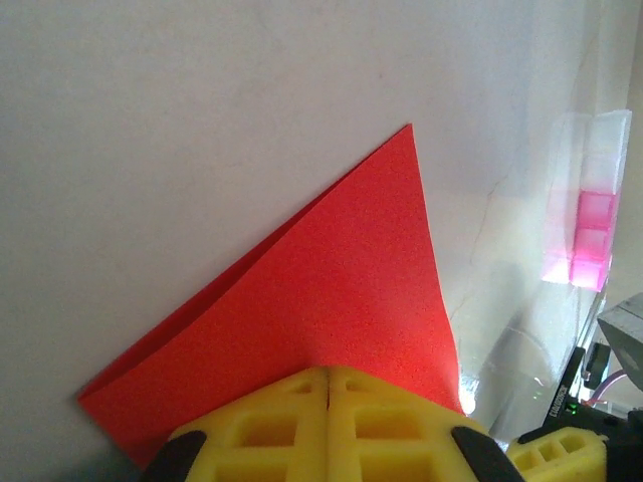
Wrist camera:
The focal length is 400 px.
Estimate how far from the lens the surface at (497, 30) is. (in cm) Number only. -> 14.6
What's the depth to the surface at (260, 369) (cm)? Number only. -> 8.2
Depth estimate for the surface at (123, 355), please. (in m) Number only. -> 0.060
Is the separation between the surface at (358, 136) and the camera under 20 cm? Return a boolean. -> True
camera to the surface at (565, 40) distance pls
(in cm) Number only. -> 21.6
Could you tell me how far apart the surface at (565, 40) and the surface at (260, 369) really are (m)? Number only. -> 0.242
